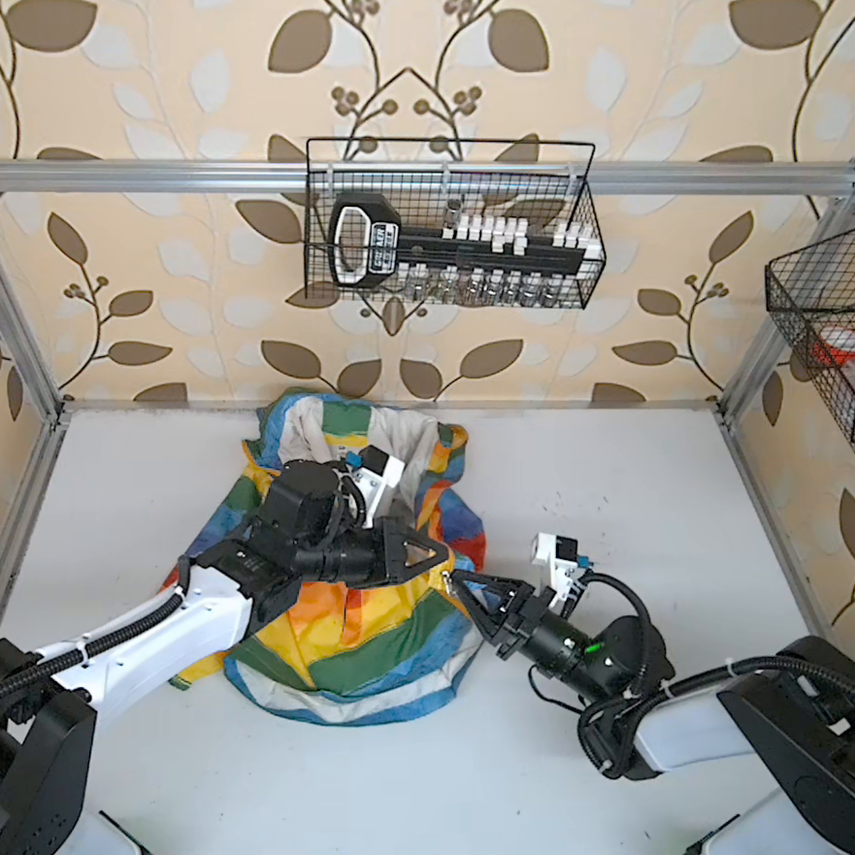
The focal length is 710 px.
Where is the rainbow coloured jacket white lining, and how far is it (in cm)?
(402, 650), 92.4 cm
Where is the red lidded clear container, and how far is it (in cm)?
(841, 345), 81.9 cm
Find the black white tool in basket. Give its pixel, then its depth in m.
(368, 241), 0.844 m
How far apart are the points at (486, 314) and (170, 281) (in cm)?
48.7
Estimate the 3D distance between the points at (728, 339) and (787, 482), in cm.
24.9
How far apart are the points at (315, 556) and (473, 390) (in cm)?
64.2
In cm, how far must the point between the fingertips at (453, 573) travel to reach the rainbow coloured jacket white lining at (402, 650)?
18.3
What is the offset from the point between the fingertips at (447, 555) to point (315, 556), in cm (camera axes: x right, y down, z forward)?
-14.0, -0.9, -9.0
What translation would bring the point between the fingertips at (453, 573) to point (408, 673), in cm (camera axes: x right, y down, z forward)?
-4.1, 14.1, 11.2
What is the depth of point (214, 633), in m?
0.577
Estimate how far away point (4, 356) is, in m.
1.133
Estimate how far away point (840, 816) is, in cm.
46.0
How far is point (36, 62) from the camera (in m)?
0.847
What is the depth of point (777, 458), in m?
1.171
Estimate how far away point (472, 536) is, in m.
1.048
